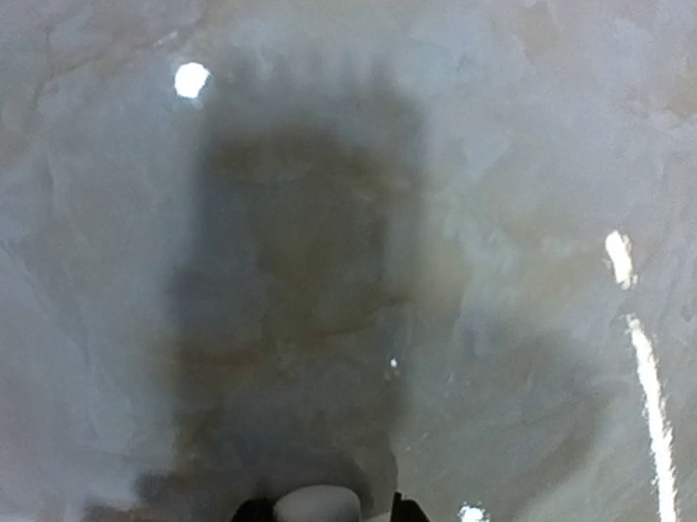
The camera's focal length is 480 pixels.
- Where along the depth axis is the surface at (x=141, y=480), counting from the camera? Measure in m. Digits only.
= 0.084
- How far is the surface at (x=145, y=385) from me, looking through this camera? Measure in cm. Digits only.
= 8.0
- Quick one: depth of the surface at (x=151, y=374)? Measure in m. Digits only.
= 0.079
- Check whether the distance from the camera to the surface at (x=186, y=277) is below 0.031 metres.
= nope
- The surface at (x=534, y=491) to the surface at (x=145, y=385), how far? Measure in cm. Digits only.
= 9.6
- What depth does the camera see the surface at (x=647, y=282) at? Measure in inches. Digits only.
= 3.8
